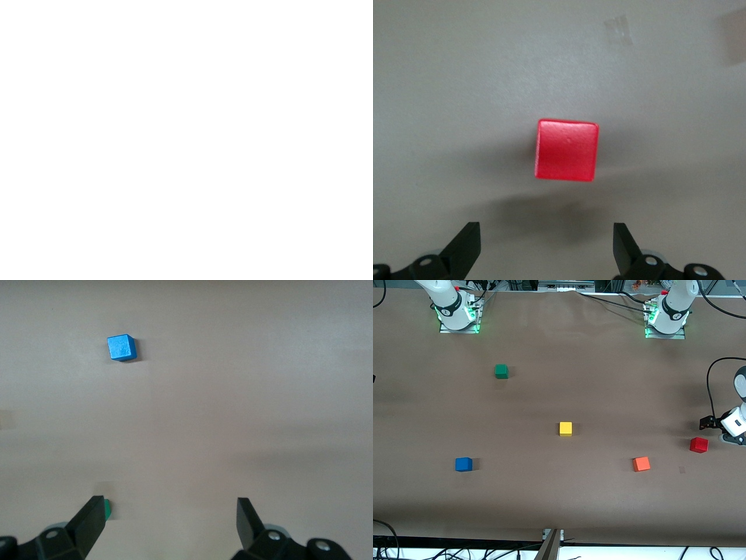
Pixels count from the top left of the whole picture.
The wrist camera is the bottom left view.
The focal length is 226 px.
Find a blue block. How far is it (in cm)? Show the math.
Location: (121, 347)
Opposite edges: (119, 334), (124, 360)
Size in the image = sqrt((124 - 119)**2 + (360 - 334)**2) = 26 px
Real size ~ 5.7 cm
Distance = focal length * real size / size in the image = 226 * 5.7 / 26 = 49.5 cm
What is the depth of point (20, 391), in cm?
58.2
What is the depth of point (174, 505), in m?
0.626
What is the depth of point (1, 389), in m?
0.583
